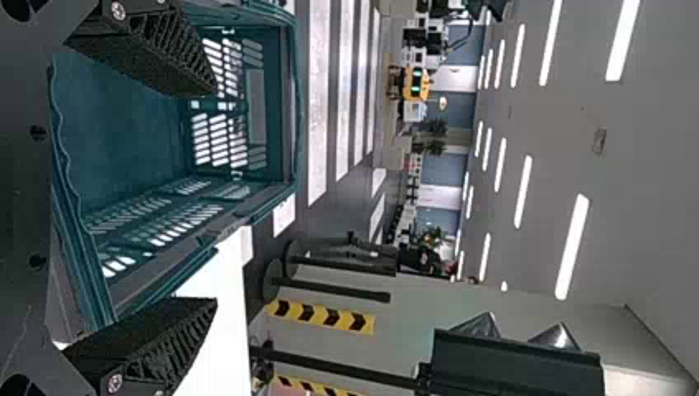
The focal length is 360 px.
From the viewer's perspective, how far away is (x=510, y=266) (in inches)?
249.05

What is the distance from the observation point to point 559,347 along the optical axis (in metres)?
1.601

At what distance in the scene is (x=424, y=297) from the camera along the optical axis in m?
2.855

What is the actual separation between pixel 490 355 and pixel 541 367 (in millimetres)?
214

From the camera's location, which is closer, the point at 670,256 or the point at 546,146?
the point at 670,256

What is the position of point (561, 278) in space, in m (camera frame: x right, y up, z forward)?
(2.399, -0.926, 4.024)

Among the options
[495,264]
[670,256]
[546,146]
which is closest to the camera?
[670,256]

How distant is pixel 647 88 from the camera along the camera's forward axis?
2866 millimetres

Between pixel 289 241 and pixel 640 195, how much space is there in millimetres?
2820

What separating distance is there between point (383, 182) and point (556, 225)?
14.344 feet

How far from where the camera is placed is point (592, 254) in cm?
343.2

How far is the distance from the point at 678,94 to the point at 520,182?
4004 mm

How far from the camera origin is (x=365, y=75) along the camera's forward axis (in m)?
5.132

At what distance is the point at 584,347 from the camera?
91.04 inches

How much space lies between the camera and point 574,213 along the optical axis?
390.9 cm

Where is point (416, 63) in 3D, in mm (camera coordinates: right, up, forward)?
(1595, 3185, 8545)

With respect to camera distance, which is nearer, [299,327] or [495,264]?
[299,327]

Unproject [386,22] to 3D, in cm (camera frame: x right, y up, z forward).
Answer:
(66.2, 312.2, 638.0)

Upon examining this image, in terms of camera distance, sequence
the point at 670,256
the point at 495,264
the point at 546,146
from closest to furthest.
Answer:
the point at 670,256
the point at 546,146
the point at 495,264

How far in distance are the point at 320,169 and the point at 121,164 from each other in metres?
3.190

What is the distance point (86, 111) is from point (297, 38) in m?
2.567

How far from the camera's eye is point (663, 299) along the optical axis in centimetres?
241.0

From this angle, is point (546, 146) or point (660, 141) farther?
point (546, 146)
